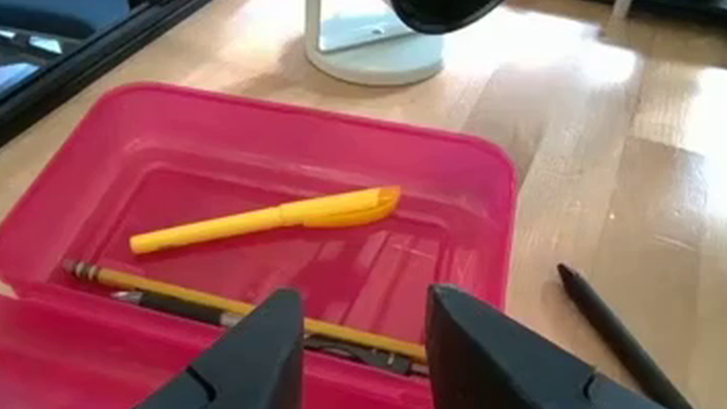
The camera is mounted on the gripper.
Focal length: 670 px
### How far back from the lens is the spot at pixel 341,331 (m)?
0.291 m

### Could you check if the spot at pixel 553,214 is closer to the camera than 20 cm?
no

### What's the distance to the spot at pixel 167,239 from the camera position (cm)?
31.7 cm

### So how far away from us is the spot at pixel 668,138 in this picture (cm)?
43.2 cm

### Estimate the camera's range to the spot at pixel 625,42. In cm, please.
52.7 cm

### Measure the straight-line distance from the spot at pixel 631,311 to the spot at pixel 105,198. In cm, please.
26.5 cm

